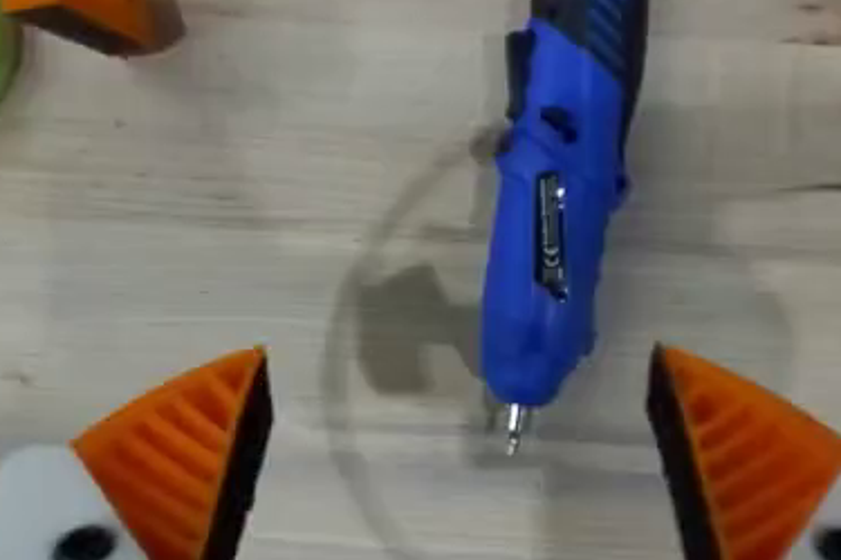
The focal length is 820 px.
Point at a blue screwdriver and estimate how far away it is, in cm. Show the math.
Location: (579, 45)
Edge pixels: (501, 189), (622, 199)
Apparent span = √((622 - 501)² + (199 - 189)²) = 121 px
Real span ≈ 4.8 cm
Depth = focal length · real span / apparent span = 820 · 4.8 / 121 = 32.5 cm
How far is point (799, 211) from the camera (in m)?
0.35
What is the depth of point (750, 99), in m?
0.35
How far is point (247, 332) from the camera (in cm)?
37.3
